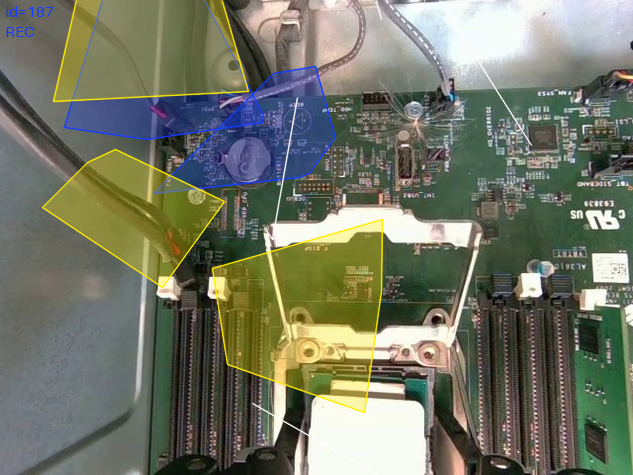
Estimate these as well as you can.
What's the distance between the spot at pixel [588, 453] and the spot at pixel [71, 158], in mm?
around 188 mm
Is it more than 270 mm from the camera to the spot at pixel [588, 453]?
no
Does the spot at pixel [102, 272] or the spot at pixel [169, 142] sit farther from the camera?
the spot at pixel [169, 142]
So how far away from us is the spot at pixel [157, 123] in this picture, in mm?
around 172 mm
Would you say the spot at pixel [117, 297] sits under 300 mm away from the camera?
yes
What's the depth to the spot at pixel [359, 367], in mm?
around 154 mm
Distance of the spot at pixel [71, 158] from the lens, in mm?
around 99 mm
